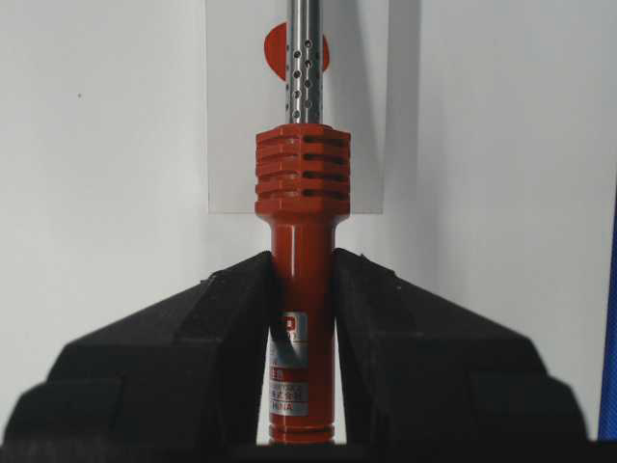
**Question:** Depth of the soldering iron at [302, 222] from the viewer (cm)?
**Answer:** 15.2 centimetres

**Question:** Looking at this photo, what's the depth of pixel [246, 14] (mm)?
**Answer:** 191 millimetres

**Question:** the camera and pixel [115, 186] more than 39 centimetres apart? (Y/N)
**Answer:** N

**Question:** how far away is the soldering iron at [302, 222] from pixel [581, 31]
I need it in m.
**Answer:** 0.136 metres

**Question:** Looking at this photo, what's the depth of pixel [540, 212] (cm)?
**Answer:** 22.5 centimetres

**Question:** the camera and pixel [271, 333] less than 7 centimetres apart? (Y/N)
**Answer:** N

